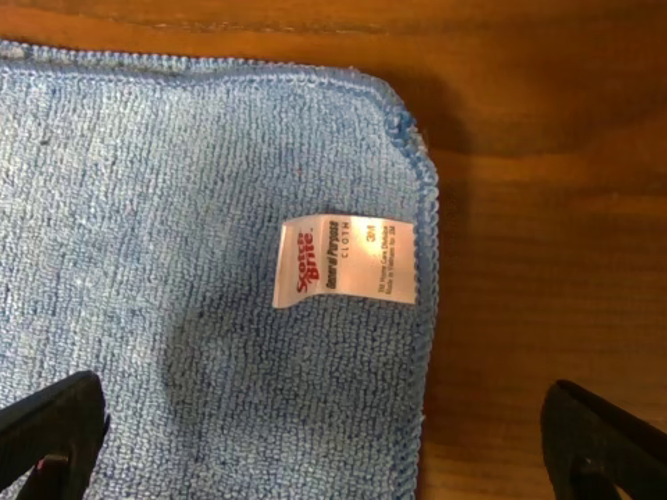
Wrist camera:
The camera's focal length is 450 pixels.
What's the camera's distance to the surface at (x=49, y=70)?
Its depth is about 0.124 m.
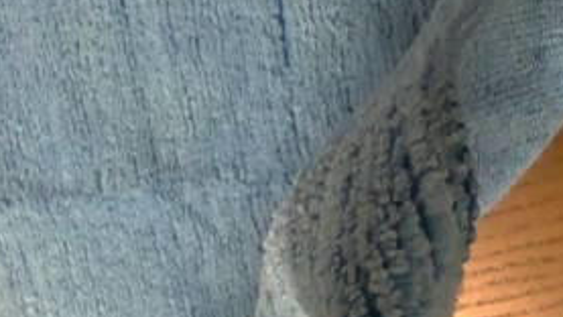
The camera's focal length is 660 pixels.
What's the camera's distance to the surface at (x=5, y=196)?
Its depth is about 0.241 m.
